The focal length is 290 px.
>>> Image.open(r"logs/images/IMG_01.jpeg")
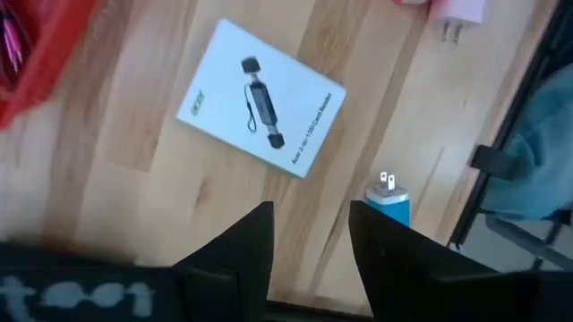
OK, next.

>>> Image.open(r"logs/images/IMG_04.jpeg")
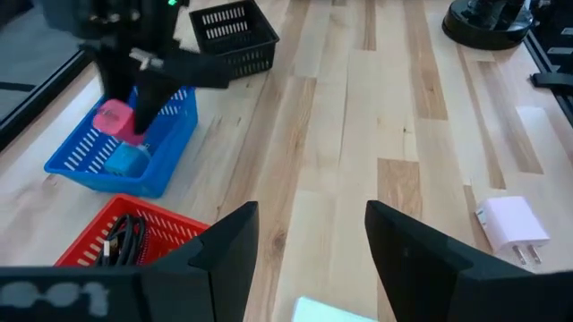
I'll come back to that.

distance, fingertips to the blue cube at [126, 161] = 11 inches
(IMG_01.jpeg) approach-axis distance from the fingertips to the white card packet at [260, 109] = 6 inches
